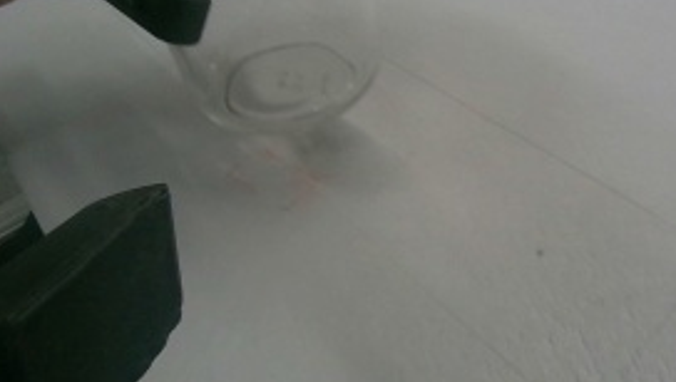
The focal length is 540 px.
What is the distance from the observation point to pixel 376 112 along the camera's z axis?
0.293 meters

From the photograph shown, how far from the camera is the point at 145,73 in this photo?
35.8 centimetres

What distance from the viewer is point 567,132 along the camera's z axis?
0.843ft

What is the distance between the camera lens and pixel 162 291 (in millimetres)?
83

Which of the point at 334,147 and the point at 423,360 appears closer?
the point at 423,360

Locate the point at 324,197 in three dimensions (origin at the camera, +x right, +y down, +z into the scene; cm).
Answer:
(-0.6, 0.3, 26.1)

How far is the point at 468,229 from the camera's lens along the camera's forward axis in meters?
0.232

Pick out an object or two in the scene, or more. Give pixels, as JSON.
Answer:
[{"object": "clear jar", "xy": [282, 48]}]

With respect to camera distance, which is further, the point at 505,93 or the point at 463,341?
the point at 505,93

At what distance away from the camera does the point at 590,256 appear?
212mm

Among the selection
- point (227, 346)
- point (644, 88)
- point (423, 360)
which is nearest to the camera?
point (423, 360)

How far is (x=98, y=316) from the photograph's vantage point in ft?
0.228

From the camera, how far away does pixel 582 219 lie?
8.78 inches

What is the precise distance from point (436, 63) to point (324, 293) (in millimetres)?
158

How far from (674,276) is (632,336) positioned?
3.3 cm

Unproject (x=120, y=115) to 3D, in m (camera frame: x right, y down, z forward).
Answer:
(-0.128, -0.046, 0.334)

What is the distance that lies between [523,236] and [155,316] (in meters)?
0.177
